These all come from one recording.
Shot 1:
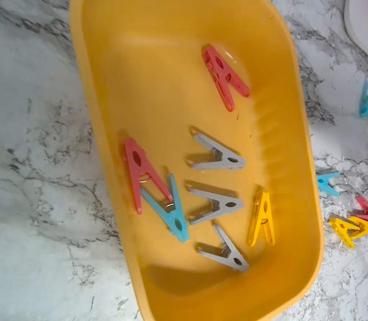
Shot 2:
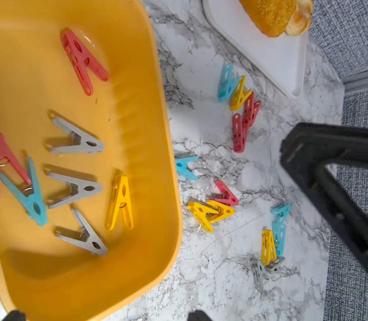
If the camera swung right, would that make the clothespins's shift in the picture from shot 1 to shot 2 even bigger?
yes

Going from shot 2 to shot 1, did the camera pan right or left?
left

